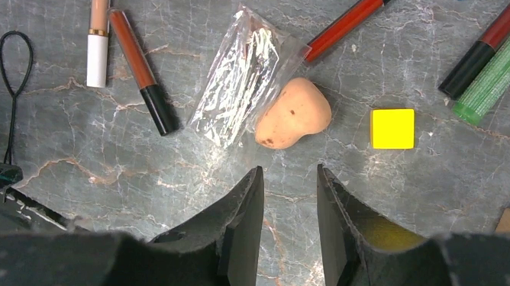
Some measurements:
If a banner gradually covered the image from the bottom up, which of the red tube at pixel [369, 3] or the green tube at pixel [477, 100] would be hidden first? the green tube
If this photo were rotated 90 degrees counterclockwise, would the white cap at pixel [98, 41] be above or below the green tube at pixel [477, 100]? below
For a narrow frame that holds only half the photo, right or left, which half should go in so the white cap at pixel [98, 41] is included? left
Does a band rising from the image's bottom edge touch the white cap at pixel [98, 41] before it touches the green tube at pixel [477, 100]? no
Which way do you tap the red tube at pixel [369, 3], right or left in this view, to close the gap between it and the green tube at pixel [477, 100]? right
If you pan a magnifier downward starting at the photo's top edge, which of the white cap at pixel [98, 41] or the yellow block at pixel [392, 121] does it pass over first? the white cap
